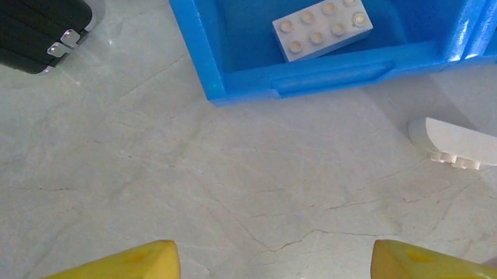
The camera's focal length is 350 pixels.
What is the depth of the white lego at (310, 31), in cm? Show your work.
True size ≈ 6.3 cm
Opposite edges: (280, 44), (365, 10)
Apparent size = √((365 − 280)² + (44 − 10)²) = 92 px
Distance = focal length × true size / apparent size = 350 × 6.3 / 92 = 24.0 cm
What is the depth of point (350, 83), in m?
0.226
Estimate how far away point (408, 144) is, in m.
0.255
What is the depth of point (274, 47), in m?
0.258
